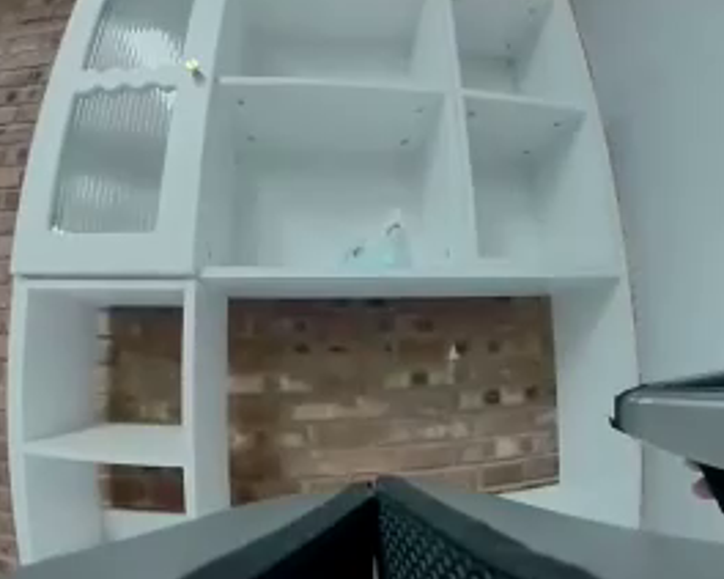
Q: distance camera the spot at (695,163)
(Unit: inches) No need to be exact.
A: 30 inches
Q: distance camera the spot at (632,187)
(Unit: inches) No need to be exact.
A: 38 inches
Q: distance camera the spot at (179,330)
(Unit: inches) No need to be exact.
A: 32 inches
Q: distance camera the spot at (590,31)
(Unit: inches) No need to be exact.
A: 41 inches
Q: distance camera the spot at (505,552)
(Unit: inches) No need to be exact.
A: 3 inches
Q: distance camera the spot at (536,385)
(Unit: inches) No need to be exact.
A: 36 inches
